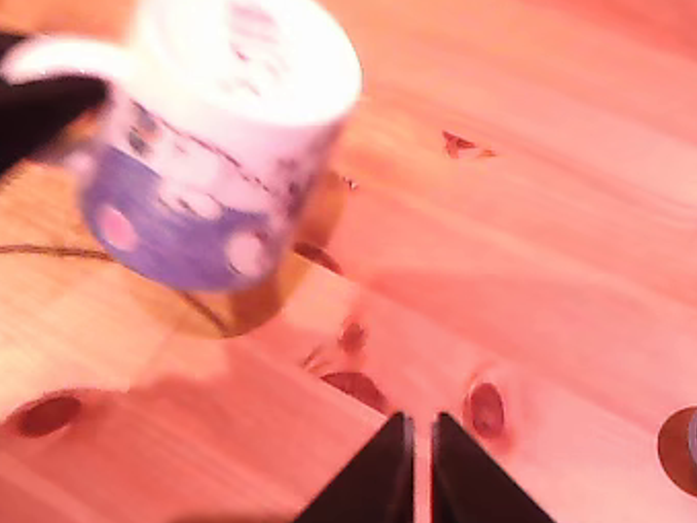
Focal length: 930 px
direct distance point (x=50, y=497)–the coffee cup at (x=216, y=130) - 195 mm
estimated 3D distance, point (x=344, y=441) to point (x=492, y=517) - 297 mm
the coffee cup at (x=216, y=130) vs point (x=621, y=351) closest - The coffee cup at (x=216, y=130)
real distance point (x=621, y=351) to point (x=266, y=219) - 172 mm
